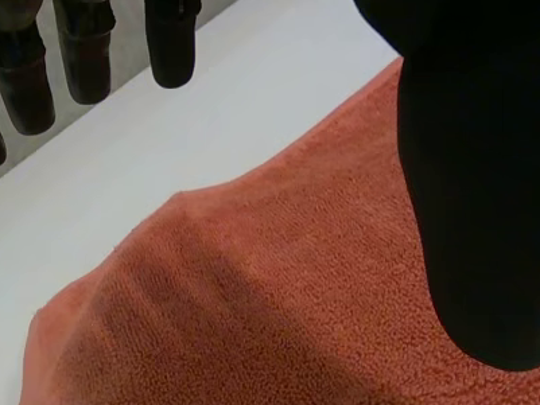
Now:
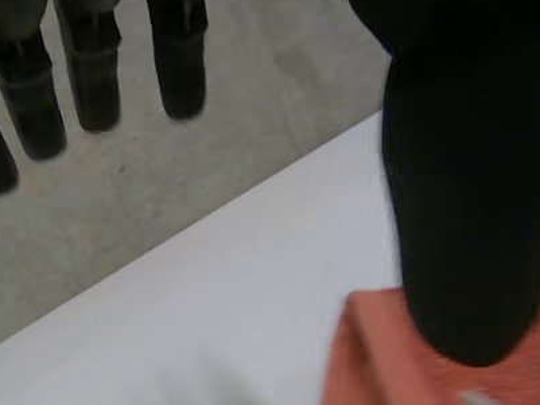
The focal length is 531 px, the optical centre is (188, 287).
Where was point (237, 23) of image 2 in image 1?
out of view
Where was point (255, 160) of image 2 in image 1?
[117, 62]
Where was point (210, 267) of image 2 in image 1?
[78, 163]
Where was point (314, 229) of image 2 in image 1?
[168, 116]
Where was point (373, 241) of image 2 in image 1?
[214, 118]
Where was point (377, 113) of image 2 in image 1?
[230, 8]
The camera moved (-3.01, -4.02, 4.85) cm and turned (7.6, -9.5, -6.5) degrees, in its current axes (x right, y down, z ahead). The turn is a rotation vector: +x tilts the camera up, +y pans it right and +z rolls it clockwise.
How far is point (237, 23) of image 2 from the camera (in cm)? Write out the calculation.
Match in image 1: out of view, so can't triangulate
Depth by eye ≈ 59.5 cm
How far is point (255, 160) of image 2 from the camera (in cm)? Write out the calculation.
Match in image 1: (117, 62)
Lens distortion: small
With the camera's turn undone = (117, 62) rotated by (-7.6, 9.5, 6.5) degrees = (227, 141)
Shift in x = 227 − 255 = -28 px
Pixels from centre = 227 − 188 = 39 px
Depth = (focal length × move right − pixels from centre × move ahead) / shift = (531 × (-3.01) − 39 × 4.85) / (-28) = (-1598.31 − 189.15) / (-28) = -1787.46 / (-28) = 63.8 cm
